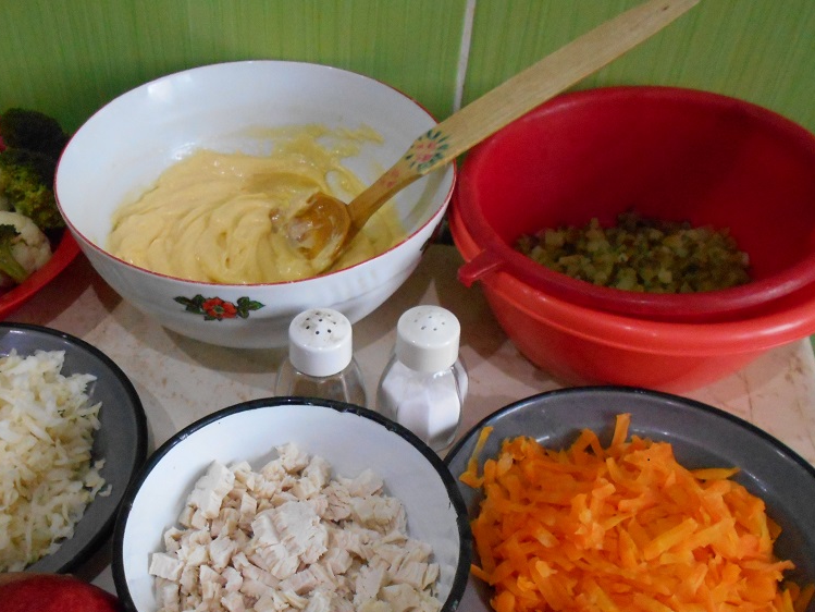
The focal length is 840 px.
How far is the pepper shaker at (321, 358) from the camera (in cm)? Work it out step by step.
Endpoints: (322, 308), (322, 398)
Real size: about 4.9 cm
Size in the image = 398 - 308 = 90 px
Distance = focal length * real size / size in the image = 840 * 4.9 / 90 = 45.7 cm
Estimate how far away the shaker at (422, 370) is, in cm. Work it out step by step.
Endpoints: (448, 310), (410, 431)
Real size: about 6.9 cm
Size in the image = sqrt((448 - 410)^2 + (431 - 310)^2) = 127 px
Distance = focal length * real size / size in the image = 840 * 6.9 / 127 = 45.6 cm
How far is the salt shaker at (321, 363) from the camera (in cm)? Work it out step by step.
Endpoints: (322, 308), (322, 398)
Real size: about 4.9 cm
Size in the image = 398 - 308 = 90 px
Distance = focal length * real size / size in the image = 840 * 4.9 / 90 = 45.7 cm
